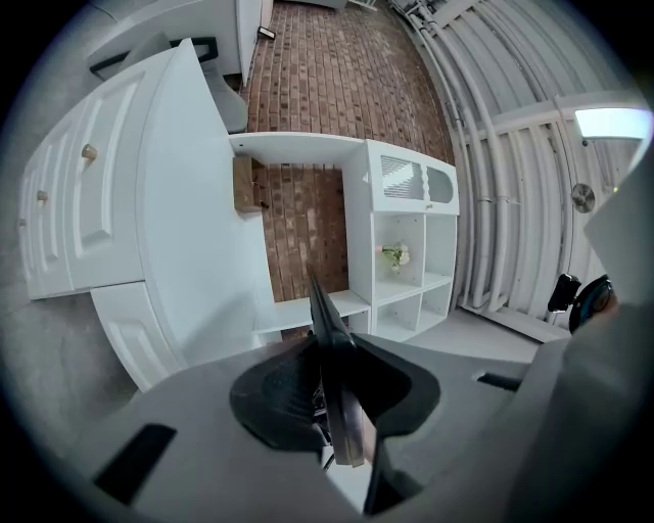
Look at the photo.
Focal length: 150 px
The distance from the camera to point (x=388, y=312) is 105.0 cm.
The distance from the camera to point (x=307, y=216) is 84.2 cm.
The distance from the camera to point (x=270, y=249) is 80.8 cm.
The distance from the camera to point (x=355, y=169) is 65.7 cm.
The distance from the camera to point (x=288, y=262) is 85.0 cm.
